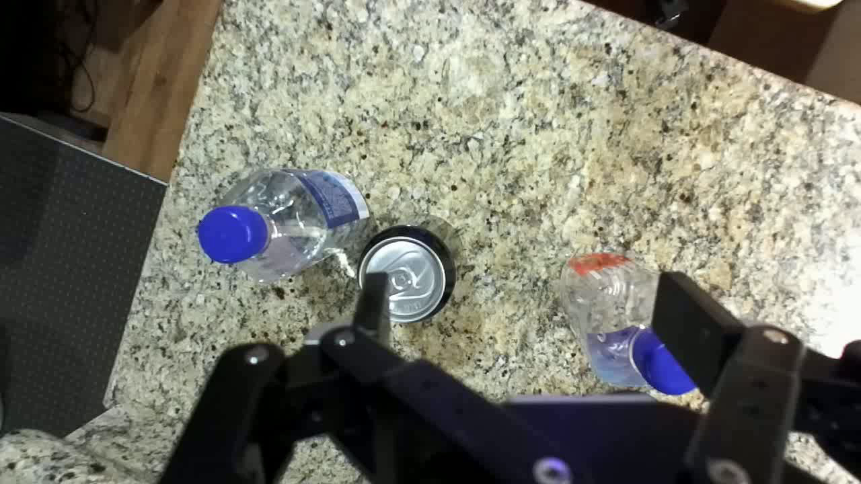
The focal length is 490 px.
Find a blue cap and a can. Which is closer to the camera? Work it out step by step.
Blue cap: at (231, 227), depth ≈ 25.0 cm
Can: at (411, 253), depth ≈ 30.6 cm
Depths: 25.0 < 30.6
Closer: blue cap
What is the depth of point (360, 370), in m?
0.103
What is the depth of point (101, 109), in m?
1.343
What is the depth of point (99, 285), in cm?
140.0
